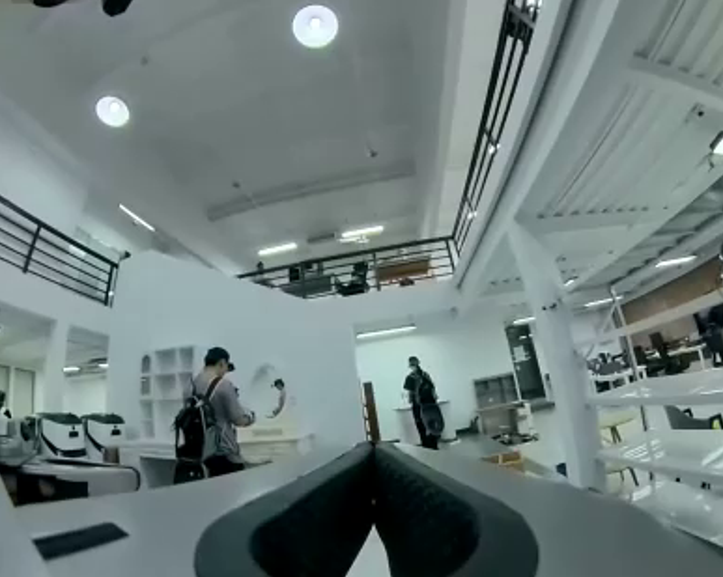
Looking at this photo, is pixel (127, 243) or pixel (165, 223) farther from where the picture was taken?

Pixel (165, 223)

From this vantage point, how far off is pixel (447, 404)? A rough figure will do.

Approx. 4.7 m

Tell me the distance between the camera and pixel (426, 219). A rough figure will do.

Approx. 6.5 m

Give me the direct distance from pixel (535, 471) to pixel (447, 404). A rough figure will do.

Approx. 2.5 m

For this image, is pixel (206, 258) less than 10 m away from the camera? Yes or no?

Yes

From where this photo was taken, how far away is pixel (535, 471)? A rough figure will do.

Approx. 2.3 m

i need the depth for pixel (527, 408)
A rough figure will do.

Approx. 4.4 m

If you measured straight from pixel (527, 408) to pixel (127, 243) with a ruler, what would you get? A rough figure will do.

Approx. 8.5 m

